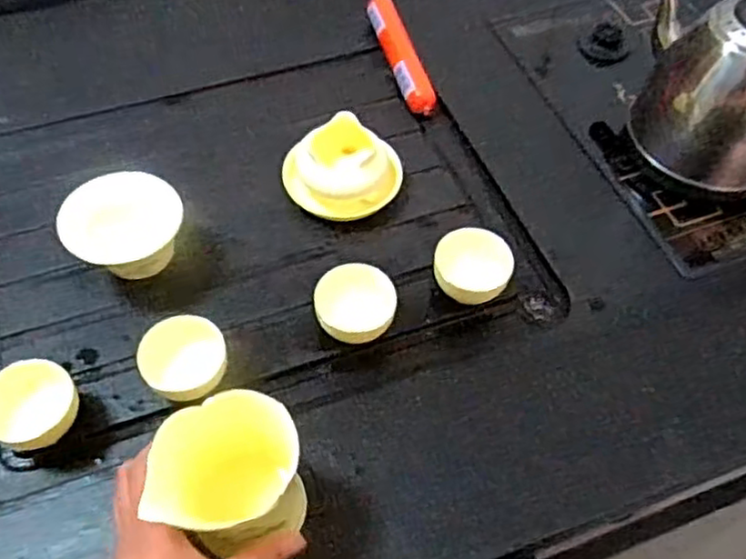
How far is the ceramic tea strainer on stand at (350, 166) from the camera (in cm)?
59.5
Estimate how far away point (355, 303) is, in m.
0.493
